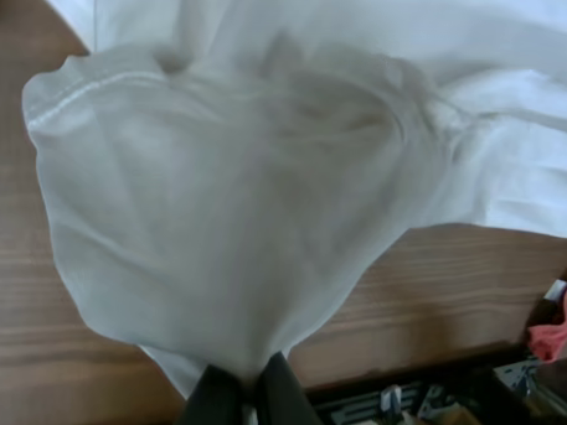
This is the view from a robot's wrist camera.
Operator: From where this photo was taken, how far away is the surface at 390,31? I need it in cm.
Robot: Depth: 30.7 centimetres.
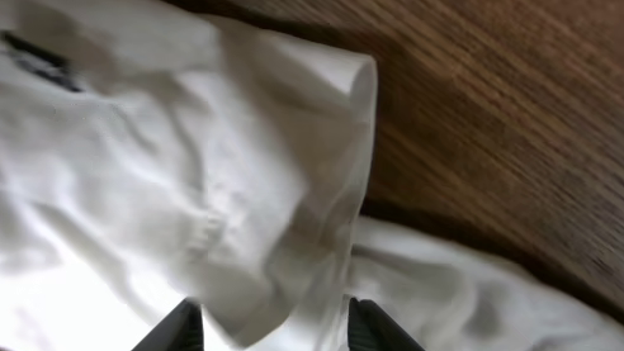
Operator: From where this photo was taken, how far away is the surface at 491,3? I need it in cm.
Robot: Depth: 8.1 centimetres.
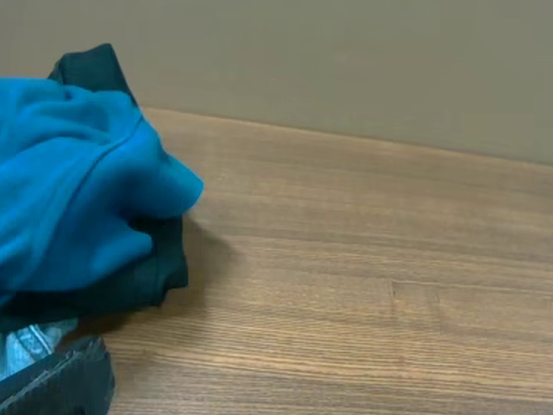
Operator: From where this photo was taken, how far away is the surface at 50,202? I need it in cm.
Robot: Depth: 25.8 centimetres.
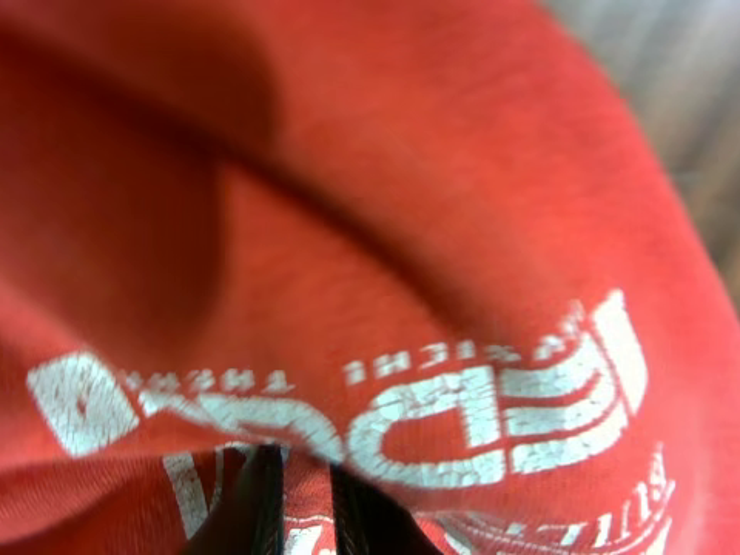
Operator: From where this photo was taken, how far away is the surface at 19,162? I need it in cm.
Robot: Depth: 6.7 centimetres.
